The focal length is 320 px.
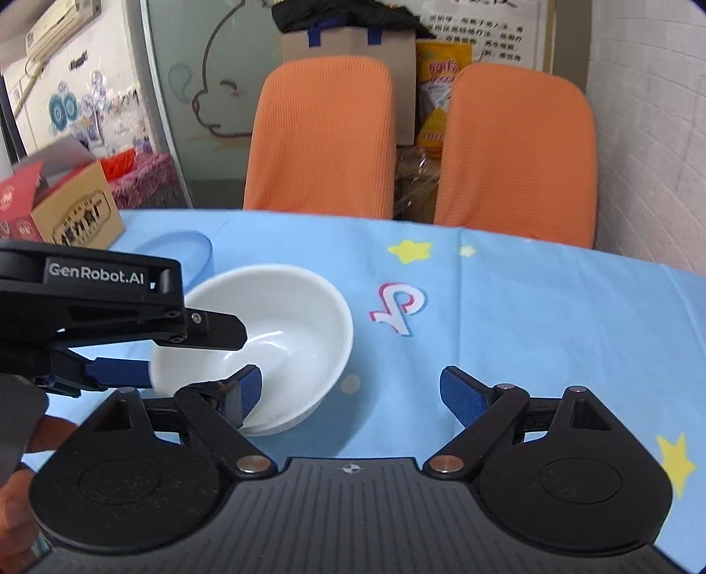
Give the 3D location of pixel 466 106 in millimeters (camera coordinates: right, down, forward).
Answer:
(236, -379, 584)

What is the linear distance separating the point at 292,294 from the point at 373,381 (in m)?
0.07

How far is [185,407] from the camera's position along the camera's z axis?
7.3 centimetres

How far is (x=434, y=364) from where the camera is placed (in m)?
0.20

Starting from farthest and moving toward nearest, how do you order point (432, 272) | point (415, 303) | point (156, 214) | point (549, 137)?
1. point (549, 137)
2. point (156, 214)
3. point (432, 272)
4. point (415, 303)

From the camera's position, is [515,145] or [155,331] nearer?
[155,331]

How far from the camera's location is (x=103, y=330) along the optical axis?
0.292 ft

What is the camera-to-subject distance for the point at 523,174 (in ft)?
1.99

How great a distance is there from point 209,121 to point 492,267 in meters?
1.46

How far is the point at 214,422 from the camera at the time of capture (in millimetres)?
68

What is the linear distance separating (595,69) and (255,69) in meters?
1.24

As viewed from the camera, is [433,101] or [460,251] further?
[433,101]

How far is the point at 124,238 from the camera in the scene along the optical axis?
1.127 feet

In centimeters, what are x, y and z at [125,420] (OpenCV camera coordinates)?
(-6.2, 3.6, 7.0)

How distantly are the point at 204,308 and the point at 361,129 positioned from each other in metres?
0.56

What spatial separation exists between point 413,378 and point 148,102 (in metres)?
1.78

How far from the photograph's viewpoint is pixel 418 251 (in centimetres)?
27.8

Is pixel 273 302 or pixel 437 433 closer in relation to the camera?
pixel 437 433

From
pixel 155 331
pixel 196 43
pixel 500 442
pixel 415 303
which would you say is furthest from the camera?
pixel 196 43

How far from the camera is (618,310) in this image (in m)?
0.21

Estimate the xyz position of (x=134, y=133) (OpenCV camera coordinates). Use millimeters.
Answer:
(-1195, -848, 1368)

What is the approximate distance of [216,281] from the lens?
0.20 meters

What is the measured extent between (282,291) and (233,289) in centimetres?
3.3
